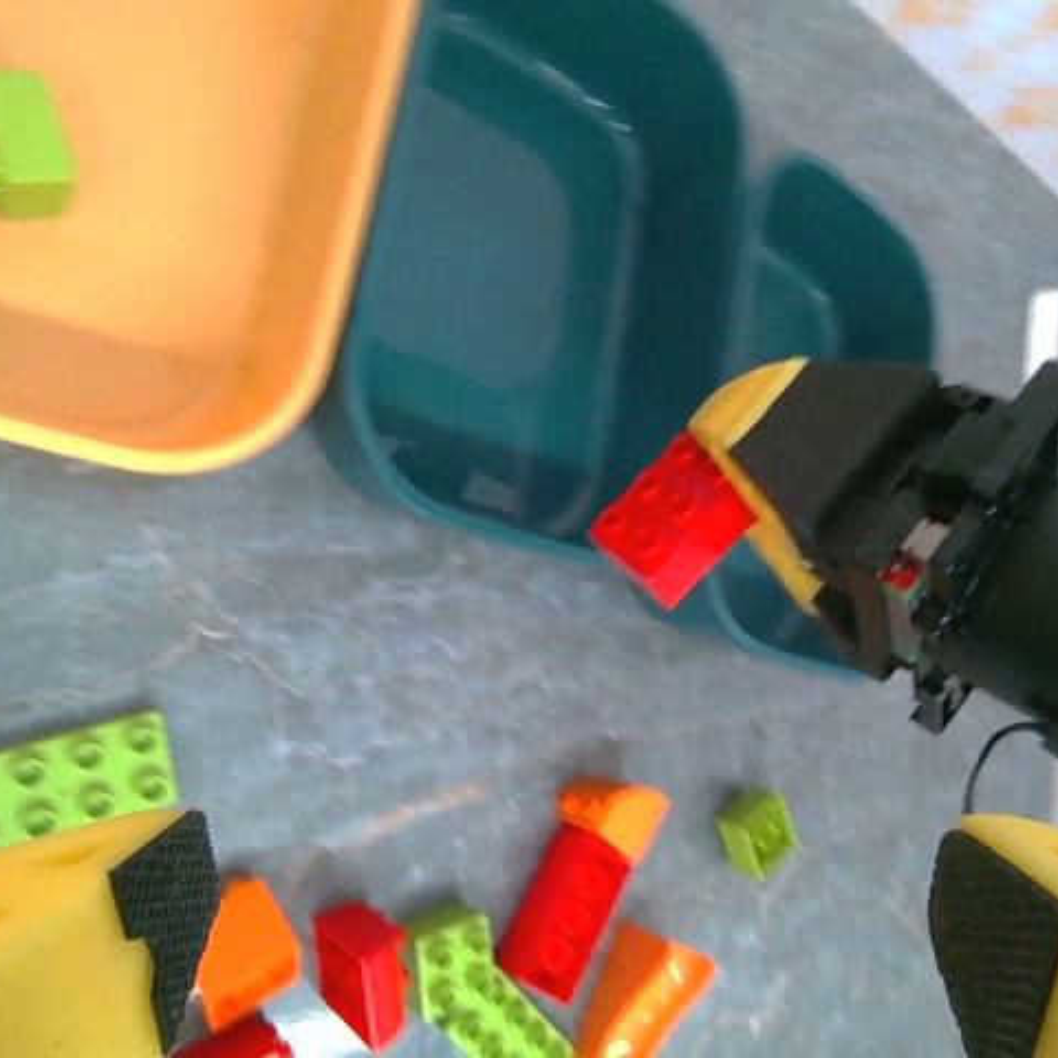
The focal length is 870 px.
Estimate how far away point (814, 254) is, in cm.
48.5
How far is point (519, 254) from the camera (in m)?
0.390
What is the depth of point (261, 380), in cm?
28.8
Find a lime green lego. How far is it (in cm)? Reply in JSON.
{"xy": [71, 781], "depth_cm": 26.9}
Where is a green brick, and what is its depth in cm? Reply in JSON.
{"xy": [757, 825], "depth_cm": 44.3}
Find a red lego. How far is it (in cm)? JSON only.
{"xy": [684, 516], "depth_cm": 26.4}
